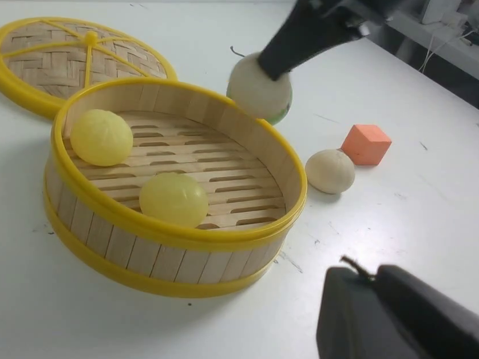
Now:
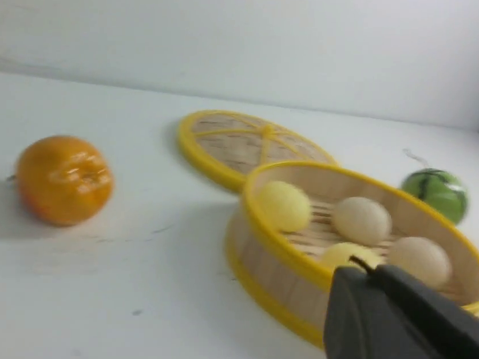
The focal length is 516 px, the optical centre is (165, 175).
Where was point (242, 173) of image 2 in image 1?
[62, 98]
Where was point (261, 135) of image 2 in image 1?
[85, 47]
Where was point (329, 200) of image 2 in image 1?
[157, 116]
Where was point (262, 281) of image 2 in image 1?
[81, 232]
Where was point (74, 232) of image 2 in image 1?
out of view
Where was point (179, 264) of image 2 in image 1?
out of view
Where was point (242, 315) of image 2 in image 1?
[64, 273]
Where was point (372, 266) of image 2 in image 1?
[190, 197]
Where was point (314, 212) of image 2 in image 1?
[139, 133]
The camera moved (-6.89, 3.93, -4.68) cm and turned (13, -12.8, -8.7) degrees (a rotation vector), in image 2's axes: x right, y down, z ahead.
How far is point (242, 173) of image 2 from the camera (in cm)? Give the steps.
Match in image 1: (62, 98)
Lens distortion: small
Without the rotation = (62, 98) rotated by (-13, 12.8, 8.7) degrees = (183, 210)
Shift in x = 183 - 242 = -59 px
Pixels from centre = 183 - 165 = 18 px
Depth = (focal length * move right - pixels from centre * move ahead) / shift = (516 * (-6.89) - 18 * (-4.68)) / (-59) = (-3555.24 - (-84.24)) / (-59) = -3471 / (-59) = 58.8 cm
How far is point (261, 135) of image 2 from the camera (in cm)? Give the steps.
Match in image 1: (85, 47)
Lens distortion: small
Without the rotation = (85, 47) rotated by (-13, 12.8, 8.7) degrees = (212, 166)
Shift in x = 212 - 261 = -49 px
Pixels from centre = 212 - 165 = 47 px
Depth = (focal length * move right - pixels from centre * move ahead) / shift = (516 * (-6.89) - 47 * (-4.68)) / (-49) = (-3555.24 - (-219.96)) / (-49) = -3335.28 / (-49) = 68.1 cm
